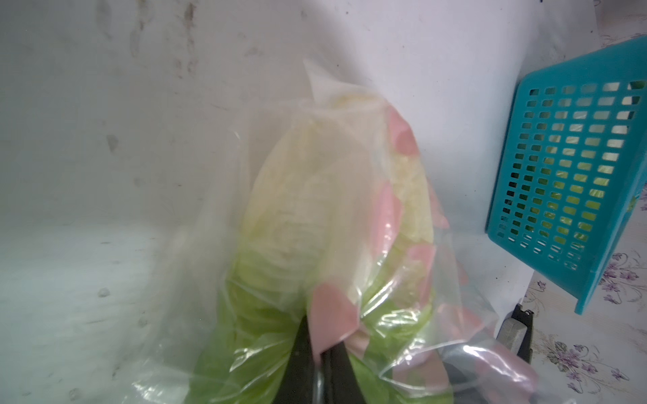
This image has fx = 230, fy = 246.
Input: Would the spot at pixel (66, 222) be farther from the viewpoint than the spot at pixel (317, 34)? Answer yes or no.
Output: No.
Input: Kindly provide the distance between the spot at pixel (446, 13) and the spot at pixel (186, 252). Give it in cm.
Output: About 21.5 cm.
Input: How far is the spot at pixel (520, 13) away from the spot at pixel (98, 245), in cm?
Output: About 36.0 cm.
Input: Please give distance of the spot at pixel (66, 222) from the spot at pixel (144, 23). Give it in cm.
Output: About 7.0 cm.
